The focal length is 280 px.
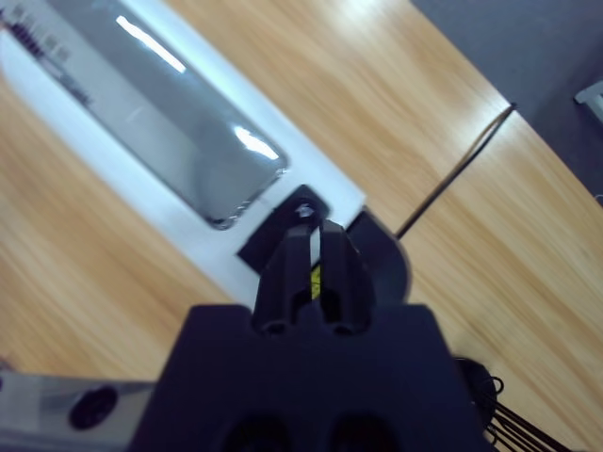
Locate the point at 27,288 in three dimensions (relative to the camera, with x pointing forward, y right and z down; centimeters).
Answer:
(31.3, -32.4, 5.7)

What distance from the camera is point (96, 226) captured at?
0.33 meters

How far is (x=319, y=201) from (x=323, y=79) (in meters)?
0.29

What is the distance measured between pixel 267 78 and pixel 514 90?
1.37m

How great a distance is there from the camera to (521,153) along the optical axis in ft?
1.28

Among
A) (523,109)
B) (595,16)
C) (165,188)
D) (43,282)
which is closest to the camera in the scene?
(165,188)

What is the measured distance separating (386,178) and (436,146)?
0.08 meters

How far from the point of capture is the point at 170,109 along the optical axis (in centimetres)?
13.2

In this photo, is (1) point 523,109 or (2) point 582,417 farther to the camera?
(1) point 523,109

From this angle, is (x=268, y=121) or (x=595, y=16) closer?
(x=268, y=121)

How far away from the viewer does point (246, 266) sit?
0.13 m

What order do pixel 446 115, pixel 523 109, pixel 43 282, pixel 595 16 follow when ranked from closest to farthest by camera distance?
pixel 43 282 < pixel 446 115 < pixel 523 109 < pixel 595 16

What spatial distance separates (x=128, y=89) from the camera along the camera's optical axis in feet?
0.43

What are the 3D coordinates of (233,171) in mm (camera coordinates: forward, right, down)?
(132, -36, -32)

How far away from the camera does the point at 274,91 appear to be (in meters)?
0.35

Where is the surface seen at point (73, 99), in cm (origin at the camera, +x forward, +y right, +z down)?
(12.7, -11.0, -6.5)

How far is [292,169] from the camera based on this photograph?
136 millimetres

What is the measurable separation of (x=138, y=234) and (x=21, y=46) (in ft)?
0.76

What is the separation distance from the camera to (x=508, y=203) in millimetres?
384

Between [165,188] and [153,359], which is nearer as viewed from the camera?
[165,188]

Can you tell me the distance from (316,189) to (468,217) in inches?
12.60

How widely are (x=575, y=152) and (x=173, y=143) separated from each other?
171.7cm

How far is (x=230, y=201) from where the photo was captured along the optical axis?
0.13 metres
